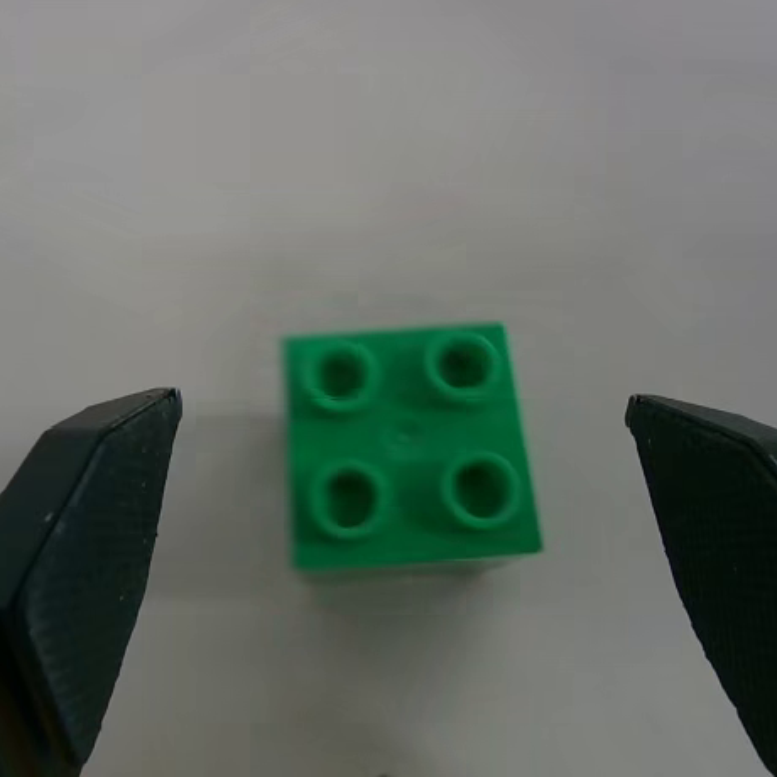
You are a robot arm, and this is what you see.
Could you tell me the width of the green cube? -> 3.5 centimetres
Please tell me the depth of the green cube as seen from the camera. -> 9.9 centimetres
